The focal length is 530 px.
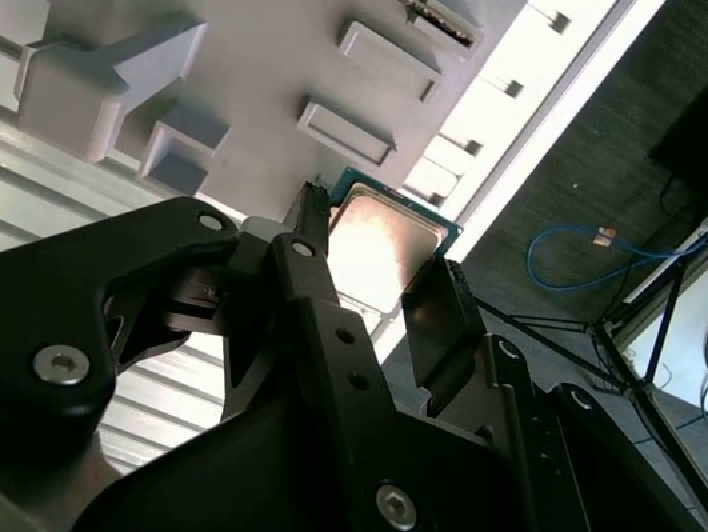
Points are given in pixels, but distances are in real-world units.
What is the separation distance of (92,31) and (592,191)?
1188mm

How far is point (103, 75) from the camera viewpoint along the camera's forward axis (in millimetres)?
170

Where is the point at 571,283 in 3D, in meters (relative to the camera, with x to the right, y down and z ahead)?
(0.563, 0.046, 1.380)

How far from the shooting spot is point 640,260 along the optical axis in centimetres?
133.1

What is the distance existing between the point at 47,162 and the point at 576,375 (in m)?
1.526

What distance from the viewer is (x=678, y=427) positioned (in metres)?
1.591

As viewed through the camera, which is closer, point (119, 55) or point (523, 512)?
point (523, 512)

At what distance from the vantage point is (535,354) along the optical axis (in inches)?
59.03

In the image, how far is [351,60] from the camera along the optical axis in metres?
0.292

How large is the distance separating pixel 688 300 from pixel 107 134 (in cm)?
137.4

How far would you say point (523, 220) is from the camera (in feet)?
4.216

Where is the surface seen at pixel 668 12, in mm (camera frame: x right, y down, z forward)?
(611, -492, 1050)

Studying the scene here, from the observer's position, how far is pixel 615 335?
1329 millimetres

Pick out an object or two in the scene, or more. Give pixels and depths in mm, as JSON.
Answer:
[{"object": "grey fixture plate", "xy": [246, 46], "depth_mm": 288}, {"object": "cpu", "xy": [391, 236], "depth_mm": 148}]

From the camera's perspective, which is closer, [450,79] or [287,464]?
[287,464]

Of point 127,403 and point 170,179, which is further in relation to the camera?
point 127,403

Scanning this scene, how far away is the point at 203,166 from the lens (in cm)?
32.3

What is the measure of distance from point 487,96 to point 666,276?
39.64 inches
